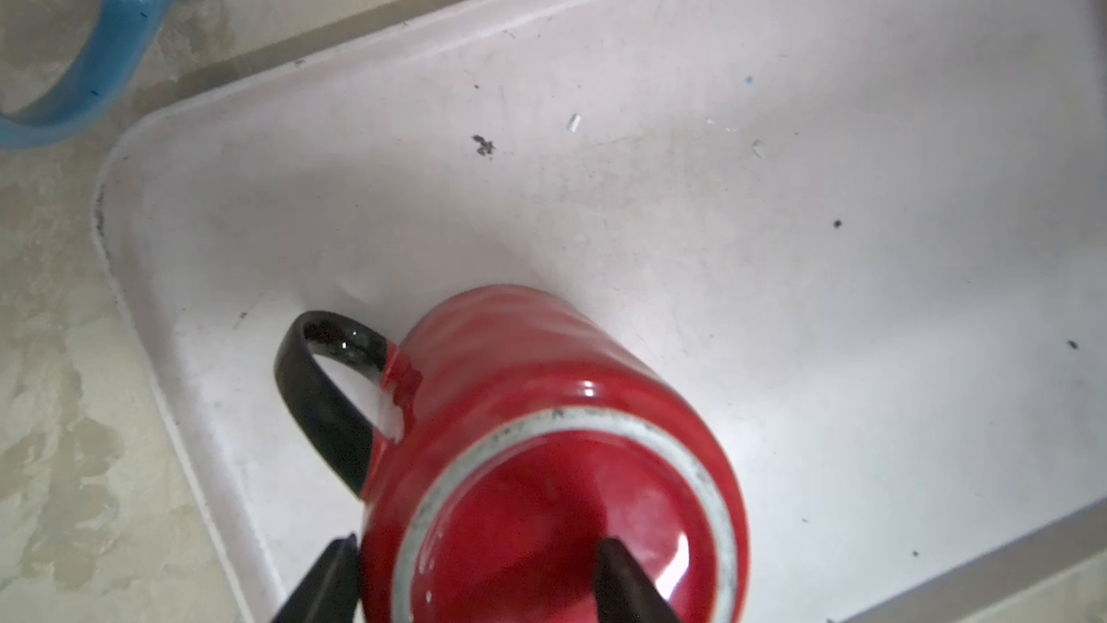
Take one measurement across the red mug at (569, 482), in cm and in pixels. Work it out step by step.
Real size ≈ 7.1 cm
Opposite edges: (365, 511), (726, 460)
Size in the image = √((726 − 365)² + (511 − 460)²) = 365 px
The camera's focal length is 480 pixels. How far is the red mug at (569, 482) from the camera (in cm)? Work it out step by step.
Depth = focal length × real size ÷ size in the image = 480 × 7.1 ÷ 365 = 9.3 cm
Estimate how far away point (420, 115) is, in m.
0.154
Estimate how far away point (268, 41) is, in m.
0.149
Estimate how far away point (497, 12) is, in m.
0.151
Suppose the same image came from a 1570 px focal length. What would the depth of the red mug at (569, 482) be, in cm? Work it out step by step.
Depth = focal length × real size ÷ size in the image = 1570 × 7.1 ÷ 365 = 30.5 cm
